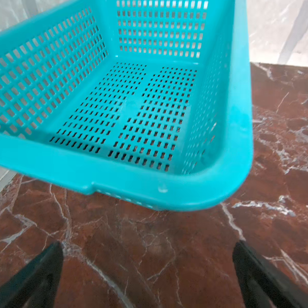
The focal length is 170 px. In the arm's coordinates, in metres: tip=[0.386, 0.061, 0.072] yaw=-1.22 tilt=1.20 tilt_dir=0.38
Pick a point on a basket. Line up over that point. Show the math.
Basket: at (143, 192)
Spot straight below the gripper: (152, 275)
Error right in the image ≈ 0.002 m
Error up in the image ≈ 0.010 m
Image right, in the arm's axes = (cos(yaw), sin(yaw)) = (cos(-1.22), sin(-1.22)) = (0.344, -0.939)
Image up, in the arm's axes = (-sin(yaw), cos(yaw)) = (0.939, 0.344)
Move = error right × image right + error up × image up = 0.002 × (0.344, -0.939) + 0.010 × (0.939, 0.344) = (0.010, 0.002) m
Target = tip + move = (0.386, 0.061) + (0.010, 0.002) = (0.396, 0.063) m
Distance to move = √(0.010² + 0.002²) = 0.010 m
Lined up before moving (within 0.02 m)? 0.010 < 0.02, so yes
